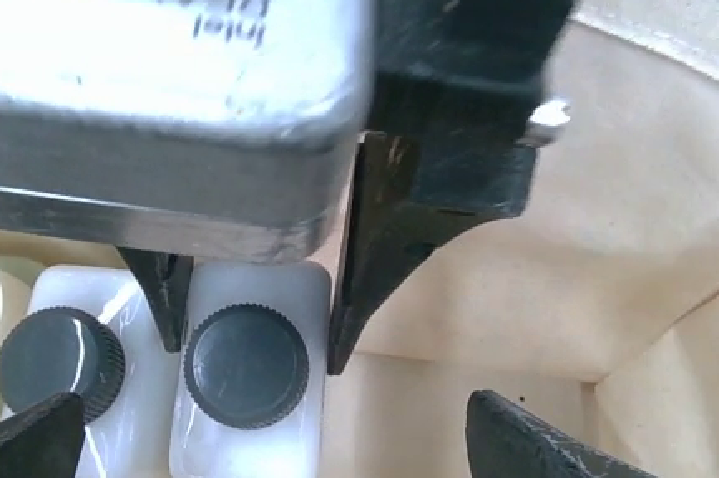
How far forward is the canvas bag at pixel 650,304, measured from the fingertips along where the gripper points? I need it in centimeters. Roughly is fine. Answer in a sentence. Moving straight along its axis, the tool tip reaches the level of the canvas bag at pixel 650,304 after 9 centimeters.
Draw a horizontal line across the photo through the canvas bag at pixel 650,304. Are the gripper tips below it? Yes.
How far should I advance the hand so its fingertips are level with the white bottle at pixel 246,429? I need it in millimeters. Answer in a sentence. Counting only the direction the gripper points, the white bottle at pixel 246,429 is ahead of the jaw tips by 14 millimeters.
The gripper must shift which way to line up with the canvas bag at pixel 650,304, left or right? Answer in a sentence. Relative to the gripper, the canvas bag at pixel 650,304 is on the right.
